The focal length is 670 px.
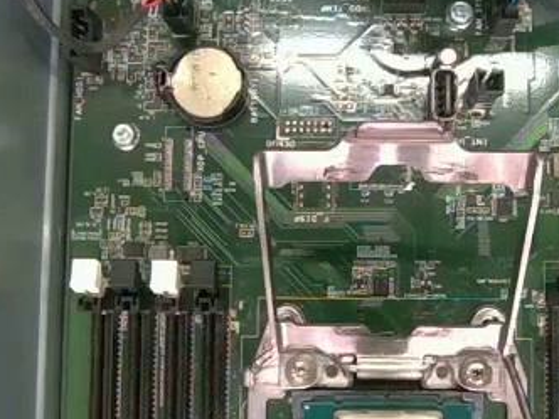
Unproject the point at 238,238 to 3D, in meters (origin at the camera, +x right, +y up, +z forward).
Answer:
(-0.011, -0.008, 0.189)

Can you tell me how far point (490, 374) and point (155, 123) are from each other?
0.116 m

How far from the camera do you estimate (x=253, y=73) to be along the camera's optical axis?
194mm

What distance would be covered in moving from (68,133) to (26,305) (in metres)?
0.050

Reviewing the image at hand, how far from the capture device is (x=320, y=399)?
175mm

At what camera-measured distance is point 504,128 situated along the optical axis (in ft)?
0.600

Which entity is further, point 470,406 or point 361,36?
point 361,36

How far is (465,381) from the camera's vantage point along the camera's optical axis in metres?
0.170

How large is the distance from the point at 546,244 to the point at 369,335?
0.180 ft

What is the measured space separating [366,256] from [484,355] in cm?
4.1

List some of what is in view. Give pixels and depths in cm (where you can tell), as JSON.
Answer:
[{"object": "cpu cover", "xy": [399, 160]}, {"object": "coin battery", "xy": [207, 83], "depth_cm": 18.9}]

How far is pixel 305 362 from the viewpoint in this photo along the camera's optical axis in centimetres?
17.8

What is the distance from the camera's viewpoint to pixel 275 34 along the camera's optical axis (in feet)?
0.638

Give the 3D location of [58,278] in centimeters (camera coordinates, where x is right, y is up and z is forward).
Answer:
(-6.0, -1.9, 19.1)

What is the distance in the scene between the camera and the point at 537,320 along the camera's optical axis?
0.574 ft

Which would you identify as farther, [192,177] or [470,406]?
[192,177]

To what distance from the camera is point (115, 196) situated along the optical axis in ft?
0.638
